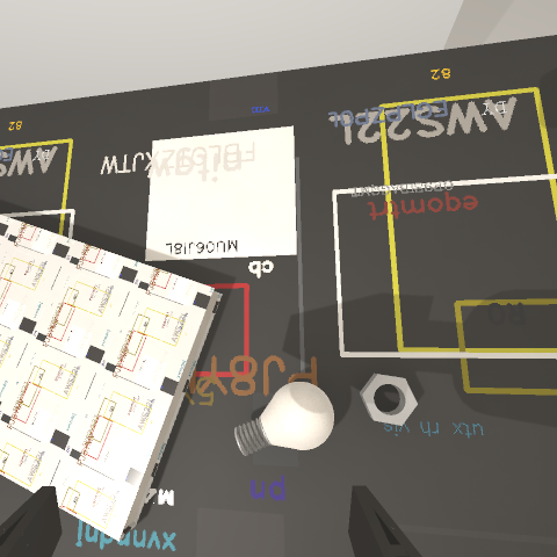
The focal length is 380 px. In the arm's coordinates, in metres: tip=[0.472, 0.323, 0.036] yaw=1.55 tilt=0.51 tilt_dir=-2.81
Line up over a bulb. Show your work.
Bulb: at (289, 420)
Going straight down, the gripper lands at: (255, 439)
Gap right in the image ≈ 0.021 m
Gap up in the image ≈ 0.012 m
Image right, in the arm's axes = (cos(yaw), sin(yaw)) = (cos(1.55), sin(1.55)) = (0.021, 1.000)
Image up, in the arm's axes = (-sin(yaw), cos(yaw)) = (-1.000, 0.021)
Move = gap right × image right + gap up × image up = 0.021 × (0.021, 1.000) + 0.012 × (-1.000, 0.021) = (-0.012, 0.021) m
Target = tip + move = (0.472, 0.323) + (-0.012, 0.021) = (0.460, 0.344) m
Distance to move = √((-0.012)² + 0.021²) = 0.024 m
Lined up already (within 0.02 m)? 0.024 ≥ 0.02, so no
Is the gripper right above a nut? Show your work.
Nut: at (403, 405)
Going straight down, the gripper lands at: (255, 439)
Gap right in the image ≈ 0.083 m
Gap up in the image ≈ 0.019 m
Image right, in the arm's axes = (cos(yaw), sin(yaw)) = (cos(1.55), sin(1.55)) = (0.021, 1.000)
Image up, in the arm's axes = (-sin(yaw), cos(yaw)) = (-1.000, 0.021)
Move = gap right × image right + gap up × image up = 0.083 × (0.021, 1.000) + 0.019 × (-1.000, 0.021) = (-0.017, 0.083) m
Target = tip + move = (0.472, 0.323) + (-0.017, 0.083) = (0.455, 0.406) m
Distance to move = √((-0.017)² + 0.083²) = 0.085 m
Lined up (within 0.02 m)? 0.085 ≥ 0.02, so no
